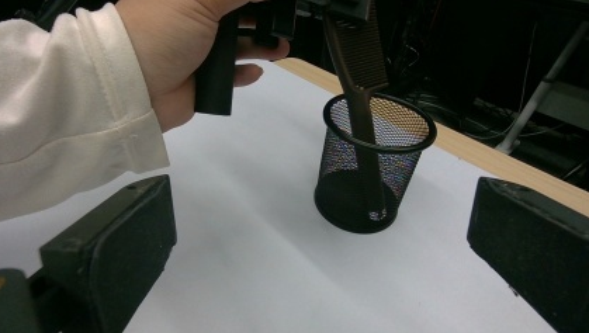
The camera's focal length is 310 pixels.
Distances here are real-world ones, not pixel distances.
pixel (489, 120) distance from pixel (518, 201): 198.4 cm
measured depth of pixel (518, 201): 7.1 cm
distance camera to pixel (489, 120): 172.8 cm
